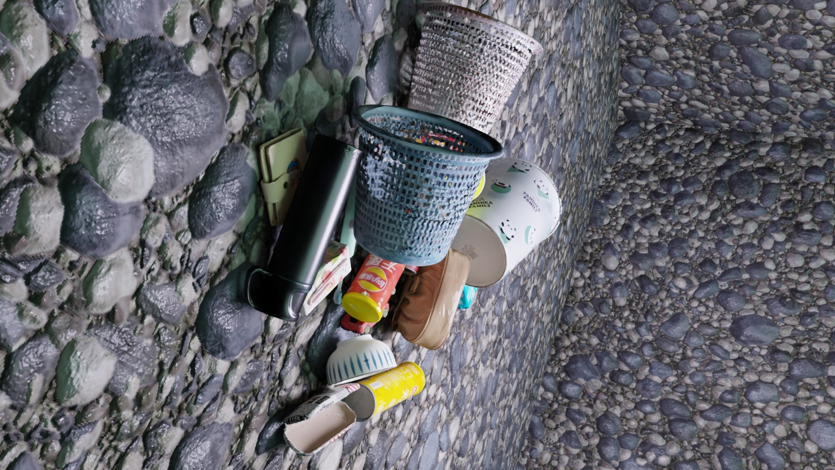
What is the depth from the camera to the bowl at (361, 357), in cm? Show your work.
Edge pixels: (326, 374), (393, 354)
Actual span parallel to the image plane ≈ 11.7 cm
Span in pixels = √((393 - 326)² + (374 - 354)²) = 70 px
Focal length ≈ 600 px
Distance = focal length · actual span / span in pixels = 600 · 11.7 / 70 = 100.3 cm
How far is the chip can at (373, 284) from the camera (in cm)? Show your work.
Edge pixels: (383, 259), (358, 320)
Actual span parallel to the image plane ≈ 11.5 cm
Span in pixels = √((383 - 358)² + (320 - 259)²) = 66 px
Distance = focal length · actual span / span in pixels = 600 · 11.5 / 66 = 104.5 cm
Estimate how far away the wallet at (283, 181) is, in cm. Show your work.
Edge pixels: (278, 136), (281, 224)
Actual span parallel to the image plane ≈ 11.7 cm
Span in pixels = √((281 - 278)² + (224 - 136)²) = 88 px
Distance = focal length · actual span / span in pixels = 600 · 11.7 / 88 = 79.8 cm
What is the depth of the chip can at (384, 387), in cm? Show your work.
Edge pixels: (349, 407), (422, 370)
Actual span parallel to the image plane ≈ 15.9 cm
Span in pixels = √((422 - 349)² + (407 - 370)²) = 82 px
Distance = focal length · actual span / span in pixels = 600 · 15.9 / 82 = 116.3 cm
